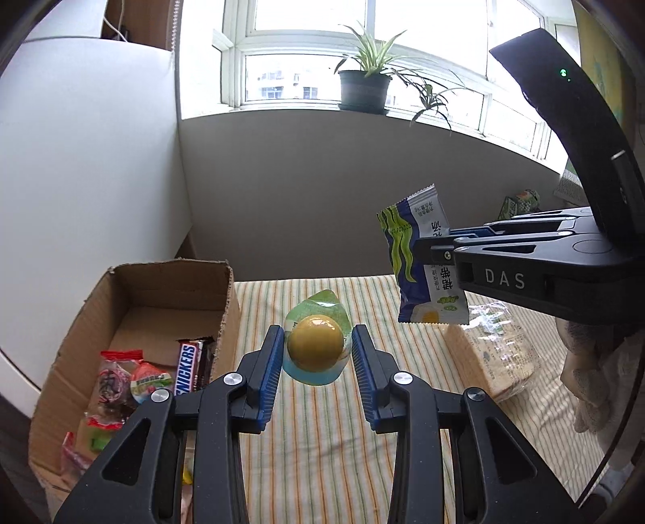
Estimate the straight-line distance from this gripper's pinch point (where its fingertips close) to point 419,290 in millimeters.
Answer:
96

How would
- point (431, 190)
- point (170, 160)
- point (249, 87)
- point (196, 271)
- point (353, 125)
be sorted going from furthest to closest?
point (249, 87)
point (353, 125)
point (170, 160)
point (196, 271)
point (431, 190)

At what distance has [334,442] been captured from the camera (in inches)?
6.35

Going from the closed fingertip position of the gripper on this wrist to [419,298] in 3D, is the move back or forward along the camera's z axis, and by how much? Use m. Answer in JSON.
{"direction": "forward", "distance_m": 0.053}

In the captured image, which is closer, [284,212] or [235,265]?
[284,212]

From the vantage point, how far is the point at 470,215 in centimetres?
77.1

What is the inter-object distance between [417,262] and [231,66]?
1331 millimetres

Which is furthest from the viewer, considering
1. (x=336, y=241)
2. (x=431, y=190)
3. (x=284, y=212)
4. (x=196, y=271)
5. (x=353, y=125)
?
(x=336, y=241)

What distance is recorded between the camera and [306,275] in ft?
2.761

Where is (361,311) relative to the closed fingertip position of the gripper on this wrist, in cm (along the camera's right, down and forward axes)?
(4.9, 1.4, 14.3)

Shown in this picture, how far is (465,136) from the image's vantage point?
589 mm

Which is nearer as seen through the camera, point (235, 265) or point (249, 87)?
point (235, 265)

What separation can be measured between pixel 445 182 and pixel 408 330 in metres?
0.630

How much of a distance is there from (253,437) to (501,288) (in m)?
0.194

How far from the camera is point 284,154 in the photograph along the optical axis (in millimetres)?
591

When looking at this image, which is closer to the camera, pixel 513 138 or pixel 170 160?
pixel 170 160

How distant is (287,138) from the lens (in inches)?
22.30

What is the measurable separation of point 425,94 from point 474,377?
527mm

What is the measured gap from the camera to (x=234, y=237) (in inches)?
28.37

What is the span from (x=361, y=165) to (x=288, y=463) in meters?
0.665

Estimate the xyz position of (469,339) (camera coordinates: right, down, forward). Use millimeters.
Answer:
(150, 71, 206)

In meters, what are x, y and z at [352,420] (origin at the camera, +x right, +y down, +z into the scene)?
(0.029, 0.126, 0.177)

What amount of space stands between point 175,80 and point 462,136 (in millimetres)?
823

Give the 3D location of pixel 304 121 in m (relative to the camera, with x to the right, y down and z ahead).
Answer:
(-0.034, -0.368, 0.545)

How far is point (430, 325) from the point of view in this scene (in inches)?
10.17

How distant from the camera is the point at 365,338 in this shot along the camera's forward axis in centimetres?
10.0

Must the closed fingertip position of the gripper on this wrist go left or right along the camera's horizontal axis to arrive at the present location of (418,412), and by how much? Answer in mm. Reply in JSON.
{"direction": "right", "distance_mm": 28}
